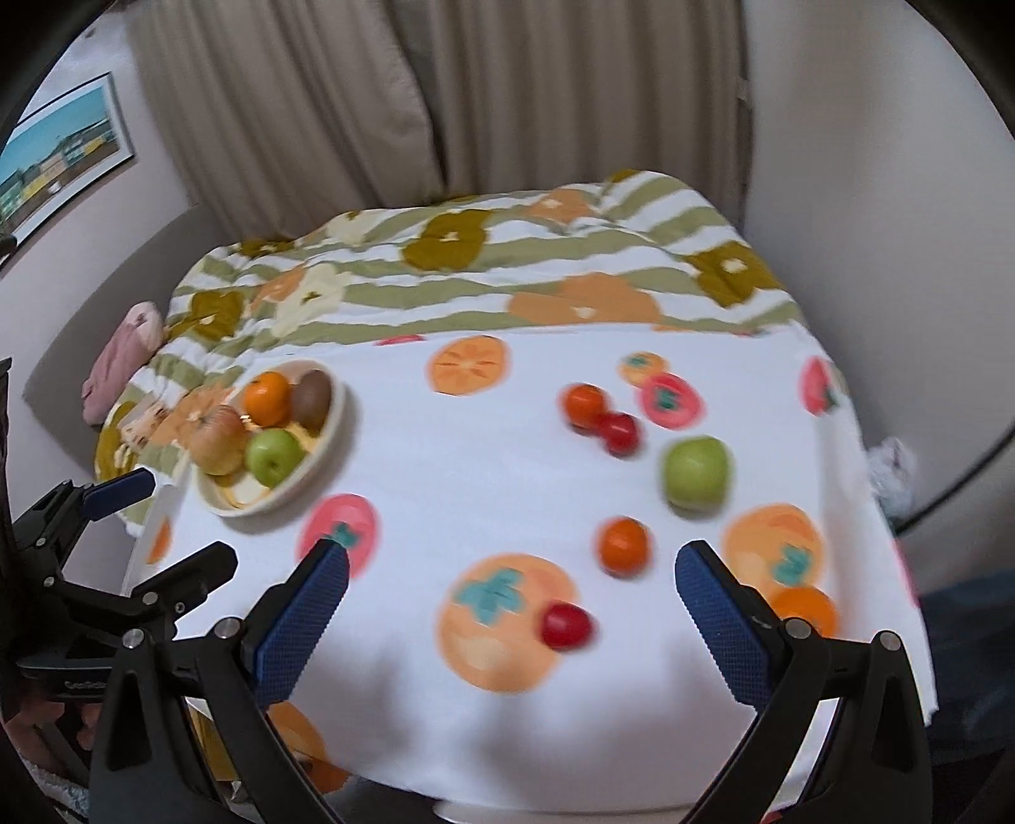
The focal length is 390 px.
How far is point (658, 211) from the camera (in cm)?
84.3
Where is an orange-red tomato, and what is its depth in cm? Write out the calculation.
Location: (585, 405)
Edge pixels: (564, 390), (601, 420)
Size in pixels = √((601 − 564)² + (420 − 390)²) = 48 px
Physical size ≈ 3.7 cm
Depth = focal length × physical size ÷ size in pixels = 390 × 3.7 ÷ 48 = 30.1 cm
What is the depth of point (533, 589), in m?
0.244
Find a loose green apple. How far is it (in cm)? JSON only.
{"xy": [696, 474], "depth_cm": 22.9}
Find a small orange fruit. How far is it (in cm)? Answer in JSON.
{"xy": [625, 545], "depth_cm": 22.4}
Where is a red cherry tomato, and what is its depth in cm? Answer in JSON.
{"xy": [566, 624], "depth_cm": 20.7}
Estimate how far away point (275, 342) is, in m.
0.842
